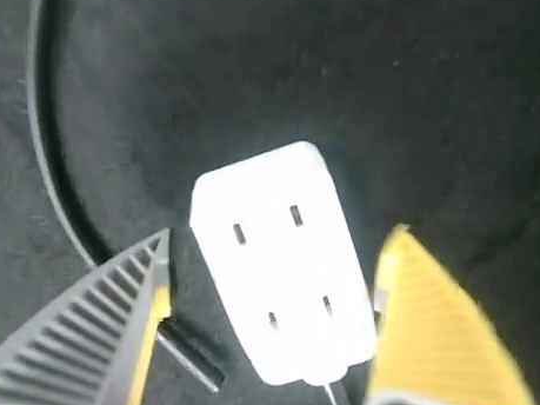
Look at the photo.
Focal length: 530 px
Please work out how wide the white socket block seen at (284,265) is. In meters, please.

0.031 m.

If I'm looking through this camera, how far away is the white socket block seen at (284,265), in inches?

4.6 in.

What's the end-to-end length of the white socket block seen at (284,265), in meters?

0.055 m.

